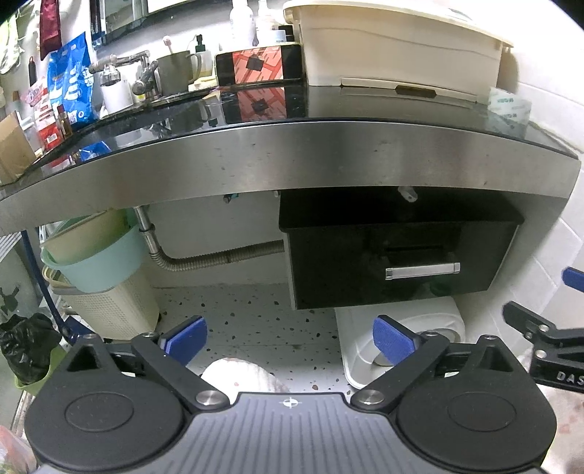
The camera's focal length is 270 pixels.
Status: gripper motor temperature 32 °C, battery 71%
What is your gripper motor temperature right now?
My gripper motor temperature is 32 °C.
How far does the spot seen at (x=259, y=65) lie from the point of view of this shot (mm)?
429 mm
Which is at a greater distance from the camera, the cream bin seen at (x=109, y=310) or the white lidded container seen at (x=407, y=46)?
the cream bin
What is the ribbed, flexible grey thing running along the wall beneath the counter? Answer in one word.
Hose
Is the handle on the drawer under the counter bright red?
No, the drawer's handle is silver.
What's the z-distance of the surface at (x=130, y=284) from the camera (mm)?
747 mm
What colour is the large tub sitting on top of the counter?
Cream or beige
